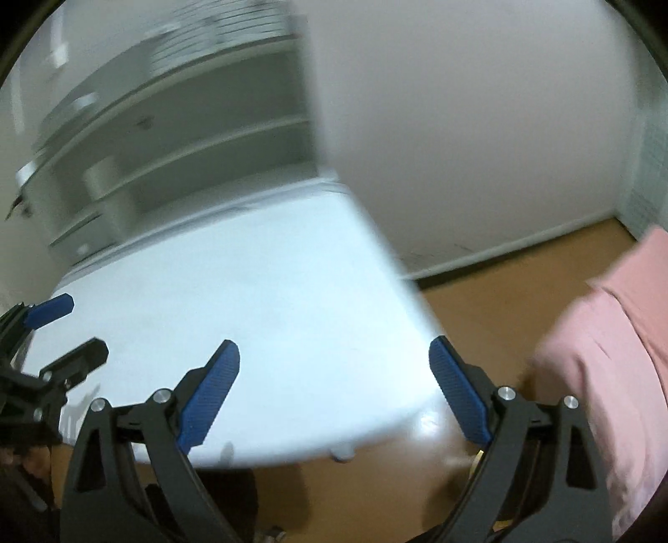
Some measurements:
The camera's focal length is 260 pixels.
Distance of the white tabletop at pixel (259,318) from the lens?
Its depth is about 24.4cm.
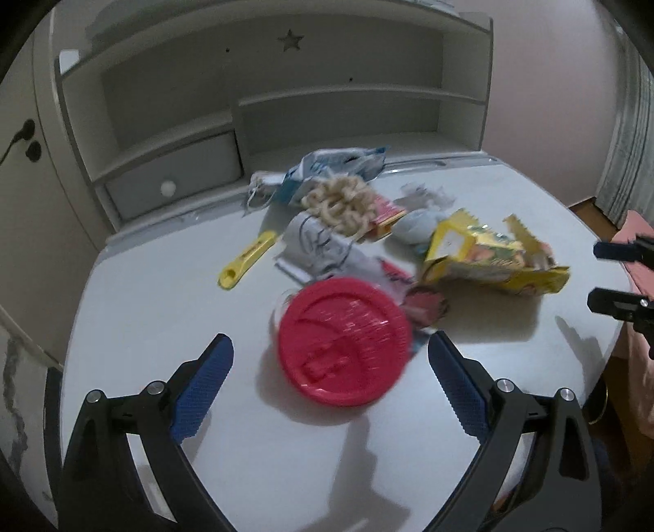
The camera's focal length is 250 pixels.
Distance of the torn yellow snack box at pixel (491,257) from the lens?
Its depth is about 19.7cm.
